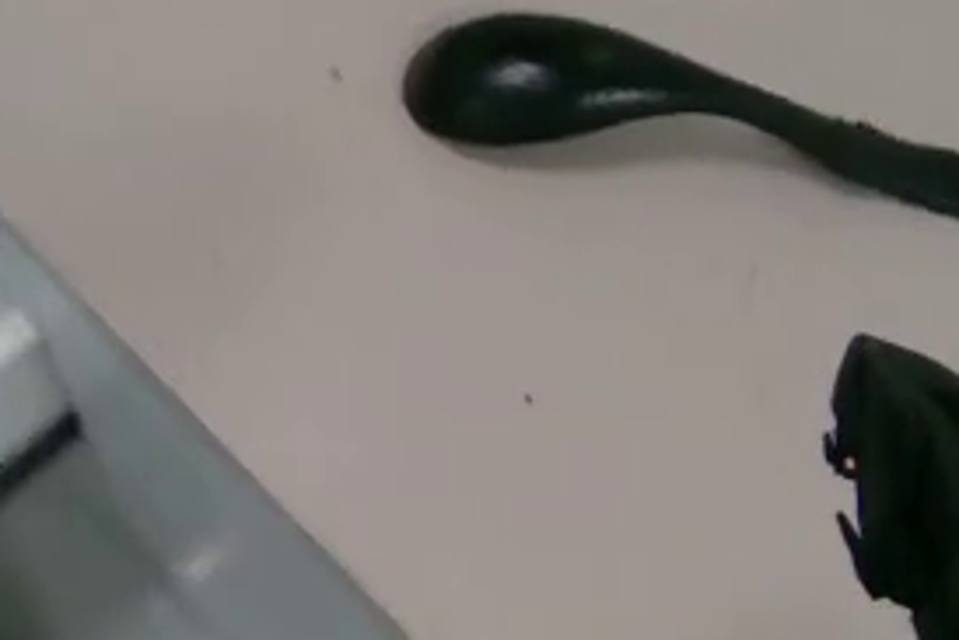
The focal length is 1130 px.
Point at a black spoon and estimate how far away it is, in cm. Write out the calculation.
Position in the image: (523, 78)
Edges: (411, 65), (909, 140)
Size in pixels = sqrt((909 - 411)**2 + (140 - 65)**2) = 504 px
Physical size ~ 13.9 cm
Depth = focal length * physical size / size in pixels = 1130 * 13.9 / 504 = 31.2 cm
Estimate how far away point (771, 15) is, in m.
0.326
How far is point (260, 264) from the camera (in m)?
0.290
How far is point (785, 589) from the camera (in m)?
0.278
